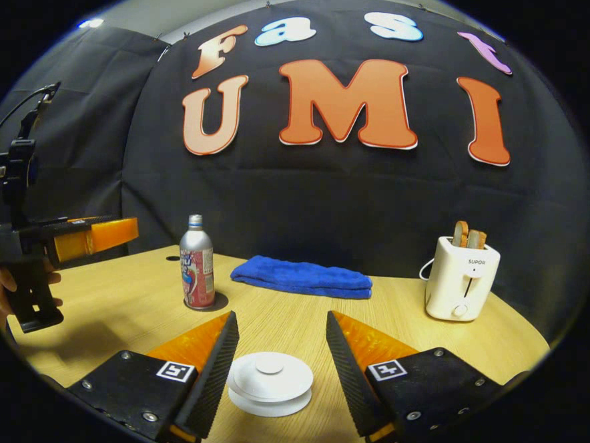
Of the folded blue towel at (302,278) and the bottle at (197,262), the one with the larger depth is the folded blue towel.
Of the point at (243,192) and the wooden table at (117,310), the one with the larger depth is the point at (243,192).
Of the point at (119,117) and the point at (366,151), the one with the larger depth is the point at (119,117).
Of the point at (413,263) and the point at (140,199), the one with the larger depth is the point at (140,199).
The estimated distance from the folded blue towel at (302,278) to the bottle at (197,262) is 26.8 cm.
